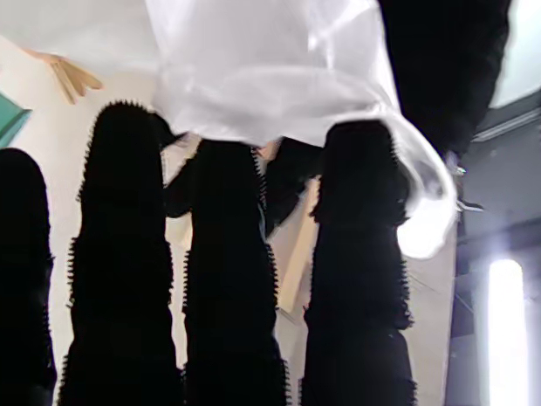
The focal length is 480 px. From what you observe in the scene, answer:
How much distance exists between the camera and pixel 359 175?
0.104 meters

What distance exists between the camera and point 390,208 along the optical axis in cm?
10.3

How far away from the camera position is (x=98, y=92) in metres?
0.753

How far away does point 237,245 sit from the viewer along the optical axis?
0.337 ft

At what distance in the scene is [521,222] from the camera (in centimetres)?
314.9

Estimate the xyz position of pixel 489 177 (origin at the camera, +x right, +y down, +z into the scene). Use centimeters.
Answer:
(155.1, -18.2, 349.1)

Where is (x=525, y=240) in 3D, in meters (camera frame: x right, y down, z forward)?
(1.577, 0.231, 3.069)

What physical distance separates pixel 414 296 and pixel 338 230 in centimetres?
114.2

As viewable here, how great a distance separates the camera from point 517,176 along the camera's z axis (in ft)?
10.909

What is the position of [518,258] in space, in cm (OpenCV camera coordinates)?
(152.1, 34.2, 304.4)

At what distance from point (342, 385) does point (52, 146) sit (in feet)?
2.249

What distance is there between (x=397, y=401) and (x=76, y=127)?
28.10 inches

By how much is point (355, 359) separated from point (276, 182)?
112 mm

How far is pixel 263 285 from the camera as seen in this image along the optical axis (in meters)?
0.099

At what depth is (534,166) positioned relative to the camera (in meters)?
3.258

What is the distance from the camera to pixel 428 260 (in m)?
1.263

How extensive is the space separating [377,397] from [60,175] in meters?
0.671
